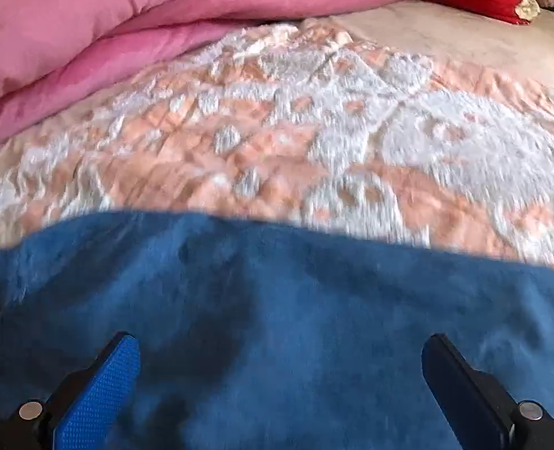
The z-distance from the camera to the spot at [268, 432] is 12.8 cm.
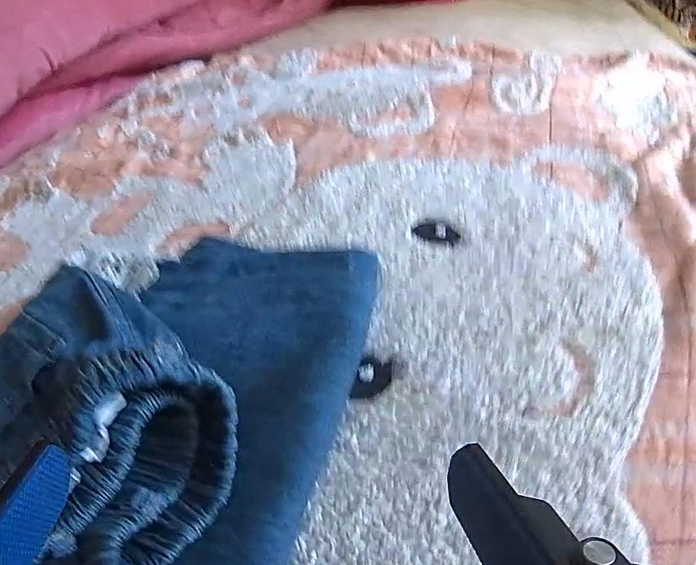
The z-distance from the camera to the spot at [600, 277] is 23.7 cm.
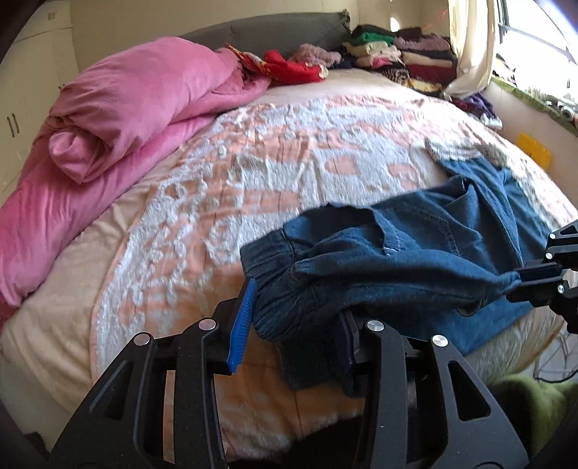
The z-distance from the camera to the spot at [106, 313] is 17.1 cm.
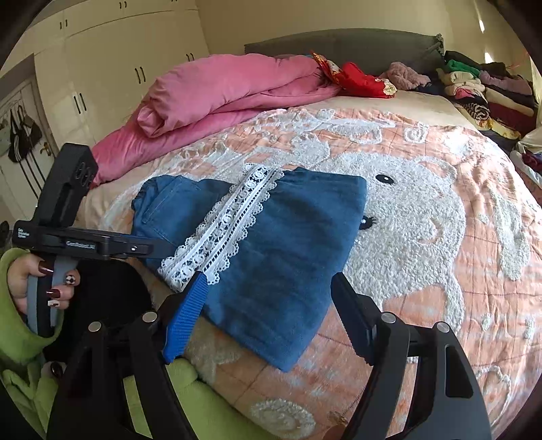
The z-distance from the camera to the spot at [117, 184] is 53.5 cm.
